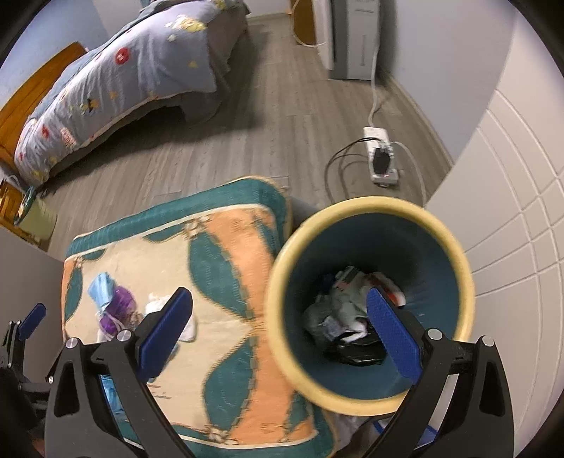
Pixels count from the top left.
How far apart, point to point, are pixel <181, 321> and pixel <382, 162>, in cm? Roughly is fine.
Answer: That's roughly 57 cm.
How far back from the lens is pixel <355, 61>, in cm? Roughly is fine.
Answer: Pixel <355, 61> sits about 73 cm away.
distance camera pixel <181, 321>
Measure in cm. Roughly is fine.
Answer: Approximately 9 cm.
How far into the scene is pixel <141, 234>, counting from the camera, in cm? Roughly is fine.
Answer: The depth is 31 cm.
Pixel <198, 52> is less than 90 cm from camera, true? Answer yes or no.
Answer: yes
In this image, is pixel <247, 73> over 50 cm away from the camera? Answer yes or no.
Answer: yes
